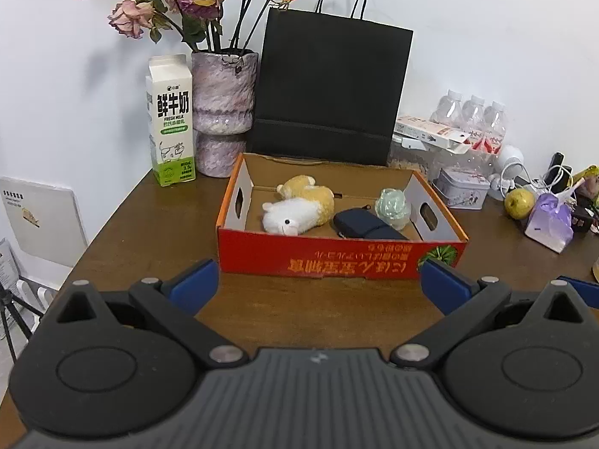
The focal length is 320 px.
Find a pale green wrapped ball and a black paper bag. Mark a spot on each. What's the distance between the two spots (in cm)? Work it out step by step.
Pale green wrapped ball: pixel (392, 207), depth ≈ 50.2 cm
Black paper bag: pixel (330, 86), depth ≈ 53.6 cm
Gap in the image plane ≈ 22.9 cm
Depth gap = 53.6 - 50.2 = 3.4 cm
Straight-line distance = sqrt(gap in the image plane^2 + depth gap^2) = sqrt(22.9^2 + 3.4^2) = 23.2 cm
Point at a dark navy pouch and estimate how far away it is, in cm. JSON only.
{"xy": [364, 226], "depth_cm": 47.3}
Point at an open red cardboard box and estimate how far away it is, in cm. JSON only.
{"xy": [330, 260], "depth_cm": 38.4}
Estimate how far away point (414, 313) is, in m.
0.36
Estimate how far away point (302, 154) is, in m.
0.59
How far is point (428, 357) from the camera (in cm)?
5.8
